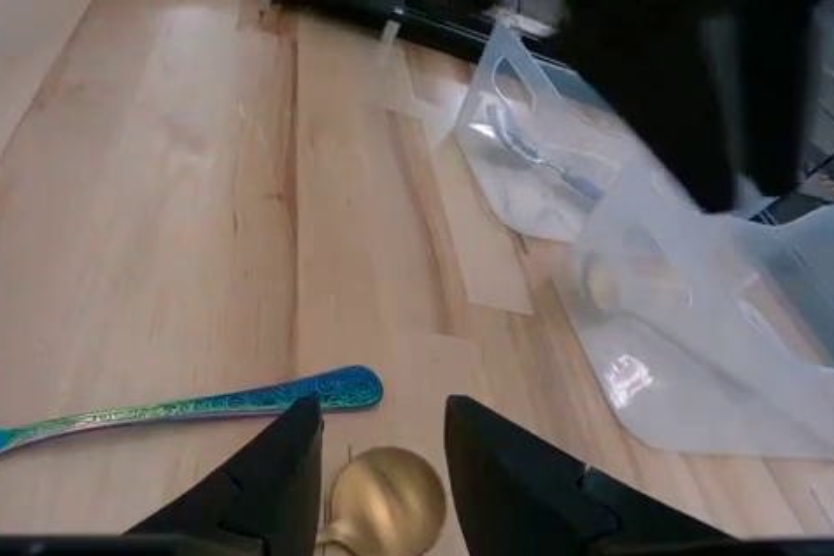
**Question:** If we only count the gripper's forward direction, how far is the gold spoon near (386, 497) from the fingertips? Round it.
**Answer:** 7 cm

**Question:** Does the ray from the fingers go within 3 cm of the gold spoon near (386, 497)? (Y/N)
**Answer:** N

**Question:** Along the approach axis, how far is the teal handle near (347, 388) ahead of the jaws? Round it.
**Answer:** 11 cm

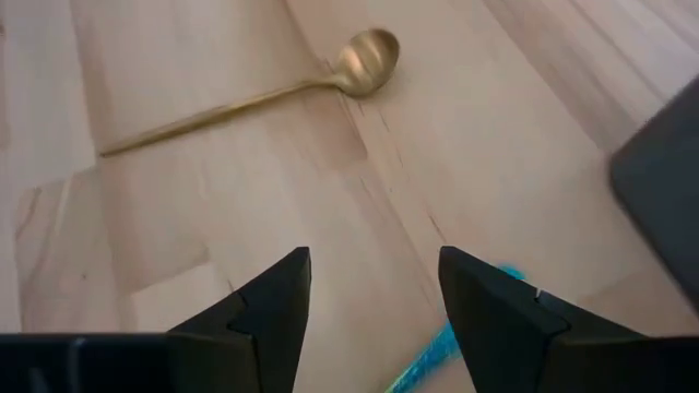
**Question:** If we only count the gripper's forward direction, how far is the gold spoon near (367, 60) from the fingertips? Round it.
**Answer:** 12 cm

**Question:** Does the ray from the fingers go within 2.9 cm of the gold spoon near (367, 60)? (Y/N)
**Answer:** N

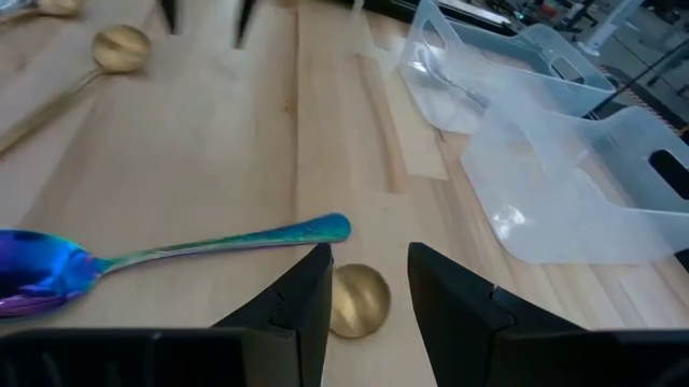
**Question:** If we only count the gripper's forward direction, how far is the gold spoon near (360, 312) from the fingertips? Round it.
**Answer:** 6 cm

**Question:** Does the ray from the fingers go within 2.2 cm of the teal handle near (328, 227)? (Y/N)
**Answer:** N

